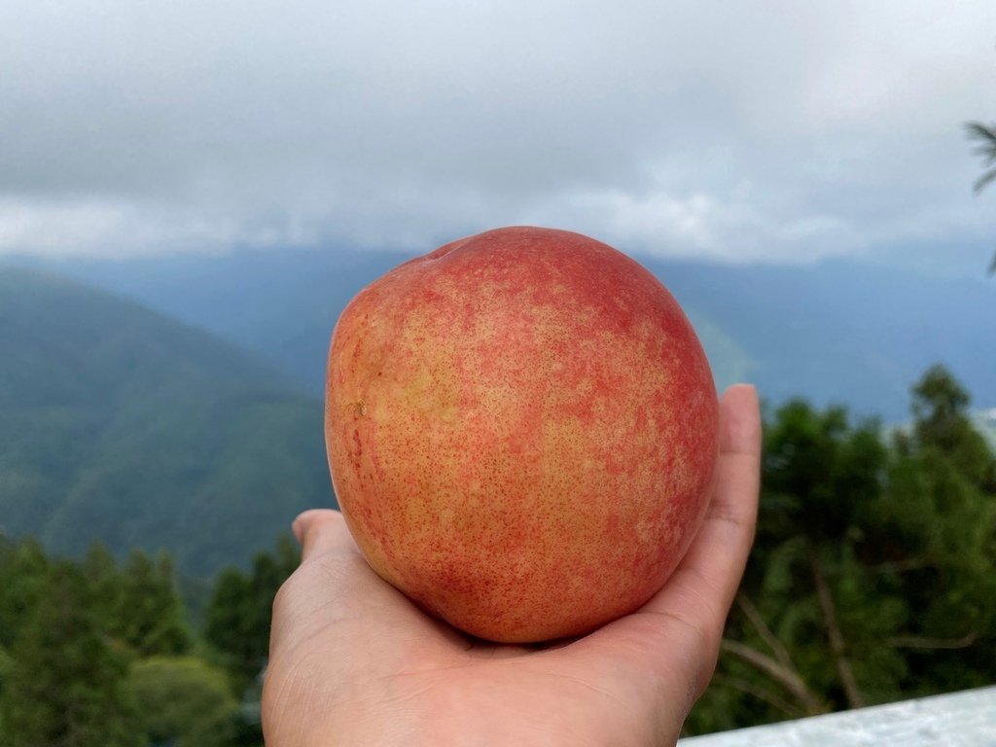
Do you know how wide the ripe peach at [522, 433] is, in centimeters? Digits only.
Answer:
9.0
